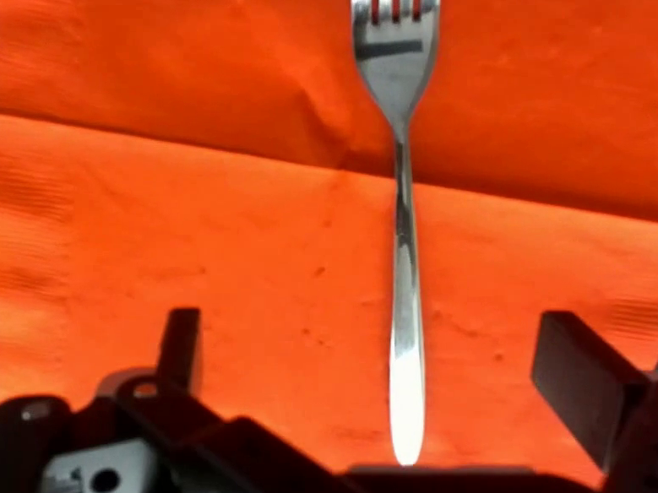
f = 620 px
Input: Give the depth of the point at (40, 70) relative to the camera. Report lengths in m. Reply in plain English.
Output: Looks like 0.190 m.
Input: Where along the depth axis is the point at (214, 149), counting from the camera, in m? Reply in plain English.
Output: 0.200 m, roughly.
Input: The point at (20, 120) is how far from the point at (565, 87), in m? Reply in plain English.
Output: Estimated: 0.172 m.
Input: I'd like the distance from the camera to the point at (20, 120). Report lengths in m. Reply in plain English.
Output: 0.194 m from the camera.
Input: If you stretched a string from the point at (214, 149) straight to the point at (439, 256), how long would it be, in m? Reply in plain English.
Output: Roughly 0.083 m.
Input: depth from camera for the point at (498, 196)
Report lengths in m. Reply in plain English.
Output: That's 0.210 m.
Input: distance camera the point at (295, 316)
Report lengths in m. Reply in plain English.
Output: Its depth is about 0.218 m.
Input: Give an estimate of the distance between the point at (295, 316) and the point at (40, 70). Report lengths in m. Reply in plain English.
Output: It's about 0.117 m.
